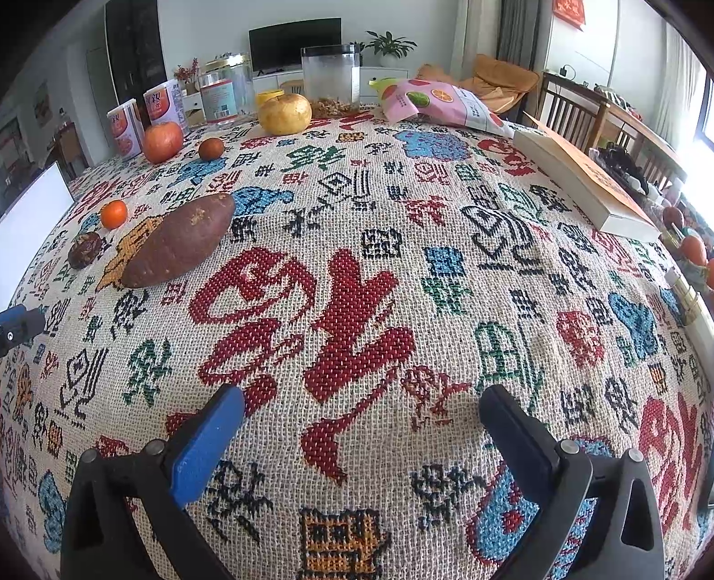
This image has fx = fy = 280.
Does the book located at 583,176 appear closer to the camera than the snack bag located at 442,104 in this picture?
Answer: Yes.
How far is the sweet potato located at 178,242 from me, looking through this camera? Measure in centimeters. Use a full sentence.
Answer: Measured from the camera, the sweet potato located at 178,242 is 13.2 cm away.
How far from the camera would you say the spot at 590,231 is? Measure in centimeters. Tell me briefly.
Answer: The depth of the spot at 590,231 is 19.0 cm.
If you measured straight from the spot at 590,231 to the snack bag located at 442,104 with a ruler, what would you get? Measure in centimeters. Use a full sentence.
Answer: The real-world distance between the spot at 590,231 and the snack bag located at 442,104 is approximately 24.5 cm.
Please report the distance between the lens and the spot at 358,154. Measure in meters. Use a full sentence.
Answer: Relative to the camera, the spot at 358,154 sits at a depth of 0.258 m.
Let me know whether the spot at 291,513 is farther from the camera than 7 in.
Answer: No.
